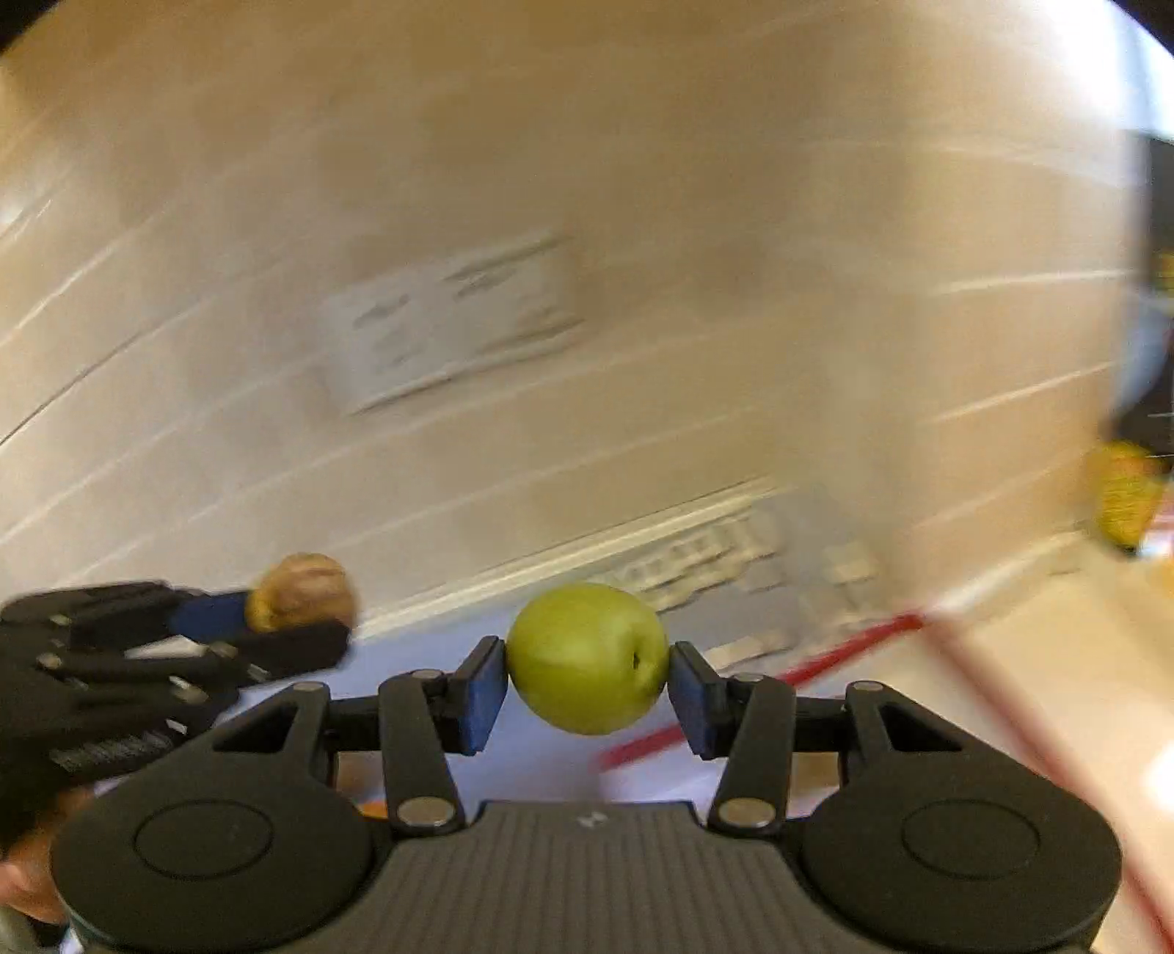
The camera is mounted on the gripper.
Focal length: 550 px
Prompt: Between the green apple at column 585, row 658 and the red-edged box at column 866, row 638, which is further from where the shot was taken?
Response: The red-edged box

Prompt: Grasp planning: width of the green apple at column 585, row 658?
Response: 4.0 cm

